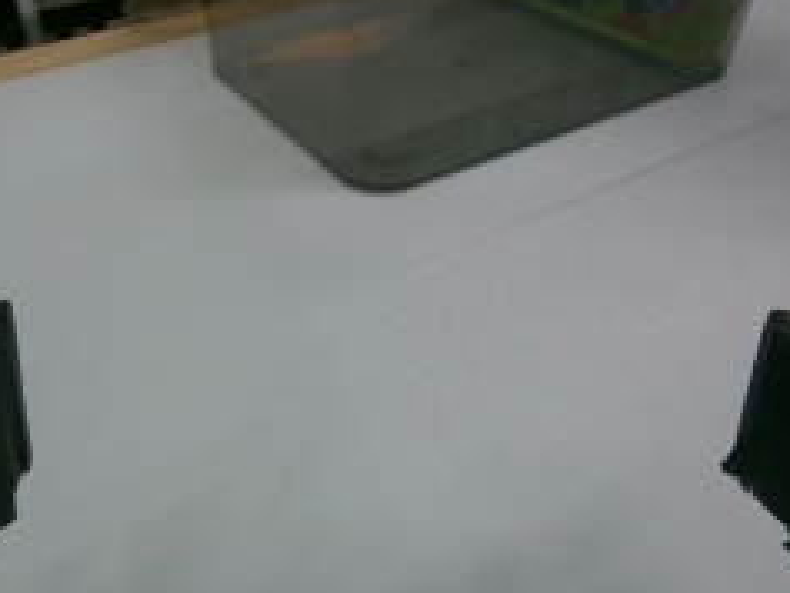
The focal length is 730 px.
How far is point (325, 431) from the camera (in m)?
0.204
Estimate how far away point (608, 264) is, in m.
0.253
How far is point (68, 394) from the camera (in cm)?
21.8
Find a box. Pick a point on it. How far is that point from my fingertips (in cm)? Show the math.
Where the fingertips would meet: pixel (375, 355), depth ~ 11.4 cm
Box: pixel (428, 44), depth ~ 25.9 cm
Ahead = object depth - fingertip depth = 25.9 - 11.4 = 14.5 cm
Right of the fingertips ~ 3.2 cm
Down from the fingertips ~ -10.2 cm
Total distance = sqrt(ahead**2 + right**2 + down**2) = sqrt(14.5**2 + 3.2**2 + (-10.2)**2) = 18.0 cm
